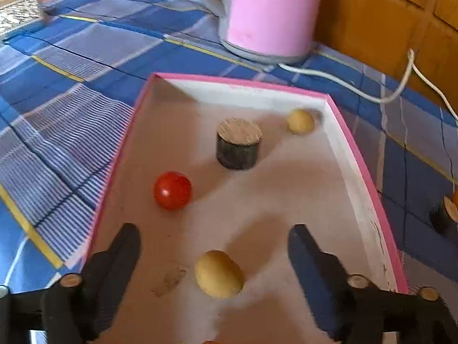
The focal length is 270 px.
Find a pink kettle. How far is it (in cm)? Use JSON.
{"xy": [266, 12], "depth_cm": 29.8}
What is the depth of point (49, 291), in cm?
6.2
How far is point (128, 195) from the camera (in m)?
0.178
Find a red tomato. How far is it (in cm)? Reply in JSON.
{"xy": [170, 189], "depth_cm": 16.4}
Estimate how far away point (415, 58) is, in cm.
36.3
